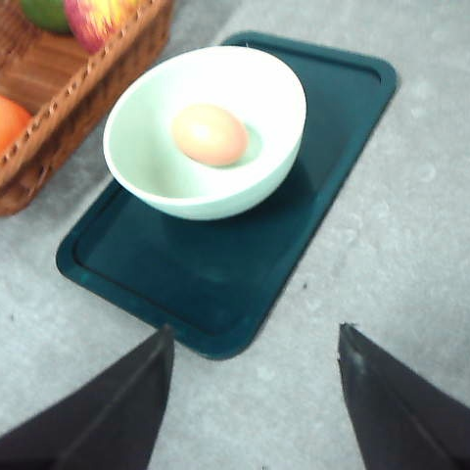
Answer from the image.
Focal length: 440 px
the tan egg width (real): 0.056 metres.
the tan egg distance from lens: 0.304 metres.
